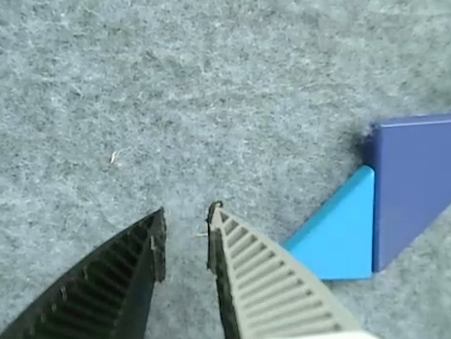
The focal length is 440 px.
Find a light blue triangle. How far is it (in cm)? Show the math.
Pixel: (334, 237)
Endpoints: (324, 204), (371, 252)
Apparent span = sqrt((371 - 324)**2 + (252 - 204)**2) = 67 px
Real span ~ 2.0 cm
Distance = focal length * real span / apparent span = 440 * 2.0 / 67 = 13.1 cm
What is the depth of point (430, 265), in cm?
14.3
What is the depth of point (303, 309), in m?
0.082
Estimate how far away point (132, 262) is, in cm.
11.2
